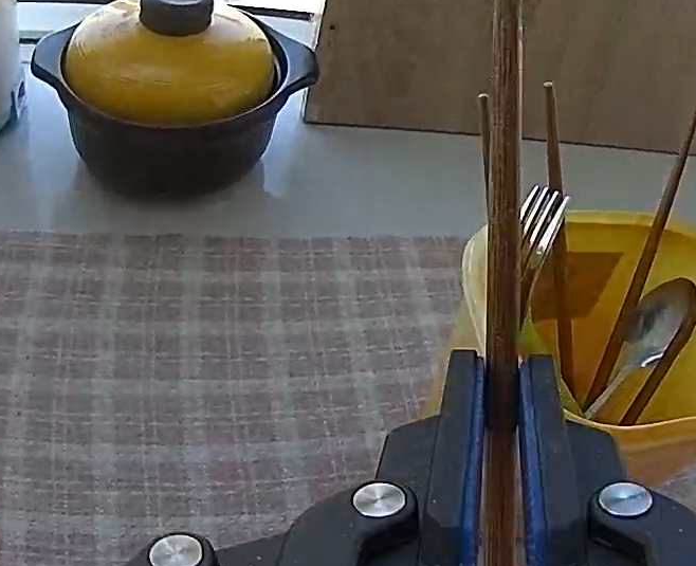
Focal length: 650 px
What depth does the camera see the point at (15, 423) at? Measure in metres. Somewhere near 0.310 m.
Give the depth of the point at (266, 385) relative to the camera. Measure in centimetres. Depth: 35.9 cm.
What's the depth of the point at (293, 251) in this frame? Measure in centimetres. 42.6 cm, roughly.
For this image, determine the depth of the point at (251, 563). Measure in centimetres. Close to 7.9 cm.
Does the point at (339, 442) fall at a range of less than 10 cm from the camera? no
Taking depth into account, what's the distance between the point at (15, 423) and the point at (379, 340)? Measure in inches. About 8.6 in.
